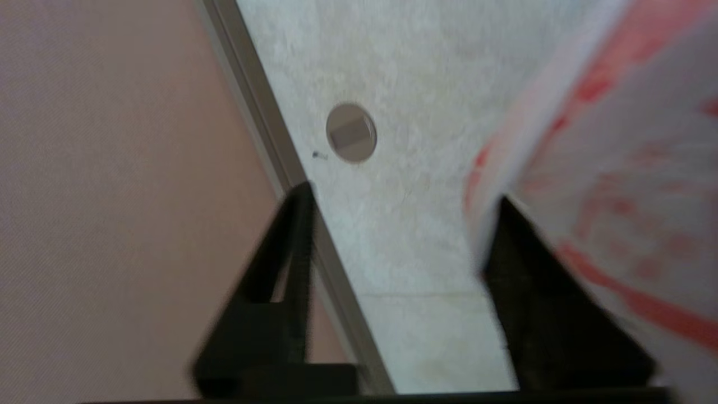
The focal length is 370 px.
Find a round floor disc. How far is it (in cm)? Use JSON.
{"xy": [351, 133], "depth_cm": 37.8}
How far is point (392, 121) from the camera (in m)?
0.35
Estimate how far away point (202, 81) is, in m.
0.35
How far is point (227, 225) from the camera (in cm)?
34.8
